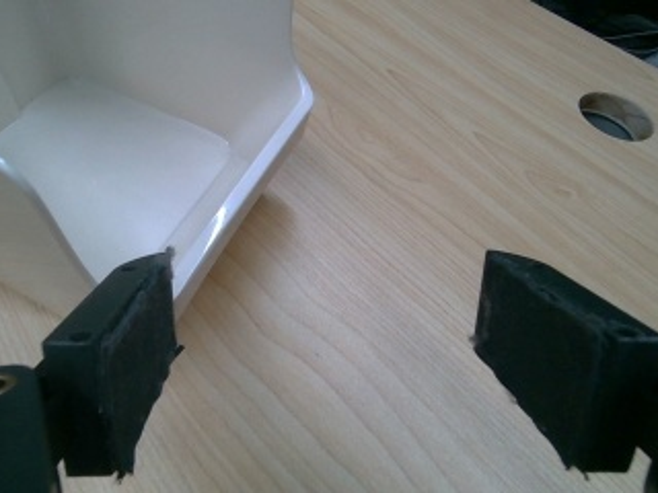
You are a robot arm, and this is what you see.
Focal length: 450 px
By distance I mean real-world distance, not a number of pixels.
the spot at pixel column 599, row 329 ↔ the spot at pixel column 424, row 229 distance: 17.4 cm
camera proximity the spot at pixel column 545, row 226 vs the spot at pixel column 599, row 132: The spot at pixel column 545, row 226
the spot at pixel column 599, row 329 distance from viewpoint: 7.0 cm
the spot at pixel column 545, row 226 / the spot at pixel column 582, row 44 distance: 20.8 cm
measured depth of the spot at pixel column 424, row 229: 24.3 cm
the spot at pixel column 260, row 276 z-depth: 21.0 cm
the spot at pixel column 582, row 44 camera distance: 37.5 cm
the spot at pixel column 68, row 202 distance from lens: 21.2 cm
